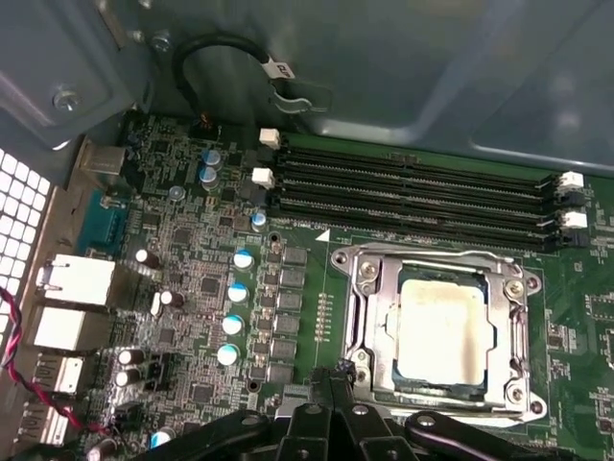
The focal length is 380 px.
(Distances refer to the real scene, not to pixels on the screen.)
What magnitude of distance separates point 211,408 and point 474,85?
17.3 cm

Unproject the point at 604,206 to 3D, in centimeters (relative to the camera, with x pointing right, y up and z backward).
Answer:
(15.9, 1.5, -20.0)

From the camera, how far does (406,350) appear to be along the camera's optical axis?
0.546 ft

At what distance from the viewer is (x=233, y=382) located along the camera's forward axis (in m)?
0.165

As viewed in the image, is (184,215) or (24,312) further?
(184,215)

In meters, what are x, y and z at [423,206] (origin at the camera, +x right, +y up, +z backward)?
(0.059, 0.014, -0.189)

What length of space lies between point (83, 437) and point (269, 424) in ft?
0.330

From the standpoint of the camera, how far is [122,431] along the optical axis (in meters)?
0.145

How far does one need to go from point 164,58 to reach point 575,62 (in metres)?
0.154

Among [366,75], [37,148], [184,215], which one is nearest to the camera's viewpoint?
[37,148]

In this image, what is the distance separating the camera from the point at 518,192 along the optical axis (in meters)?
0.195

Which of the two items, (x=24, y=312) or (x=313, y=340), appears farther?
(x=313, y=340)

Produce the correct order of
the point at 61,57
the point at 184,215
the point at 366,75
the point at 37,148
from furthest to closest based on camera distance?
the point at 184,215
the point at 366,75
the point at 37,148
the point at 61,57

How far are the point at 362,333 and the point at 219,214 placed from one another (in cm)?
8.7

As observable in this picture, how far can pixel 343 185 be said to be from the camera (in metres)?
0.190

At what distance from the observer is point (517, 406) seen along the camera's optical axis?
16.5cm

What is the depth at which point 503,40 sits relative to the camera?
0.425ft

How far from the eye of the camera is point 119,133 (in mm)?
187

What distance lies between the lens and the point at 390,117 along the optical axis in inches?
7.21

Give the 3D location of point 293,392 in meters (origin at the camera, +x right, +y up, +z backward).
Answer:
(-0.006, -0.068, -0.165)

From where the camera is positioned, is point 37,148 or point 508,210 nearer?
point 37,148

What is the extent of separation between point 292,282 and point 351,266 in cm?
3.0
